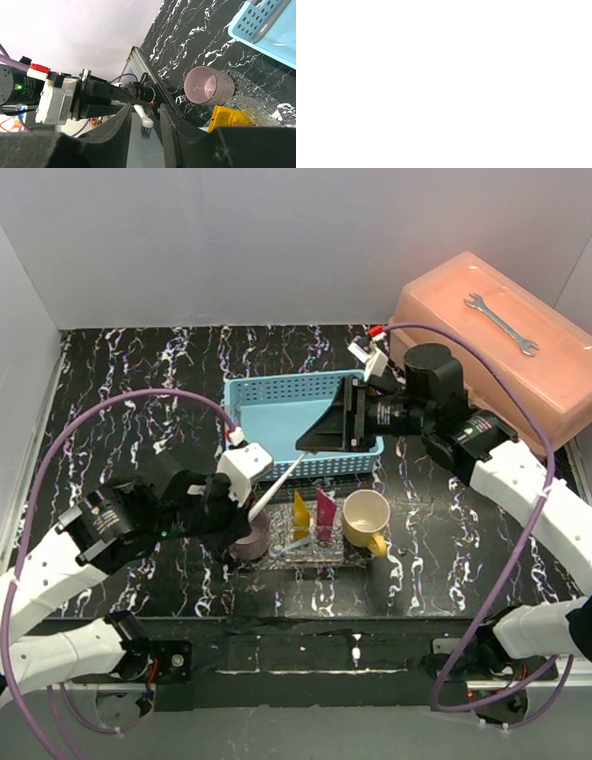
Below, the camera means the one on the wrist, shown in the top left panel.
Question: From the wrist camera view, how far is the grey pen located at (269, 21) from the fingertips?
Answer: 34.2 cm

